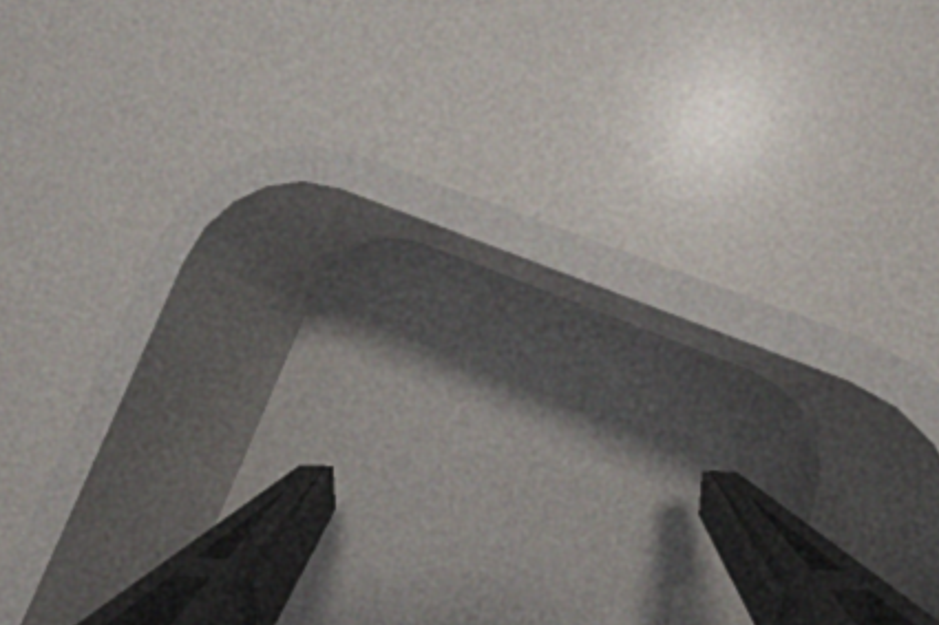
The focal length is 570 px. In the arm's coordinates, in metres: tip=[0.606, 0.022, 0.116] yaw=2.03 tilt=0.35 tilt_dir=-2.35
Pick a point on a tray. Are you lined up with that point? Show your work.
Tray: pixel (489, 449)
Where the gripper would land: (527, 465)
Offset right in the picture ≈ -0.009 m
Offset up in the picture ≈ 0.003 m
Picture right, in the arm's axes = (cos(yaw), sin(yaw)) = (cos(2.03), sin(2.03)) = (-0.443, 0.896)
Picture up, in the arm's axes = (-sin(yaw), cos(yaw)) = (-0.896, -0.443)
Move = offset right × picture right + offset up × picture up = -0.009 × (-0.443, 0.896) + 0.003 × (-0.896, -0.443) = (0.001, -0.009) m
Target = tip + move = (0.606, 0.022) + (0.001, -0.009) = (0.607, 0.013) m
Distance to move = √(0.001² + (-0.009)²) = 0.009 m
Lined up (within 0.02 m)? 0.009 < 0.02, so yes
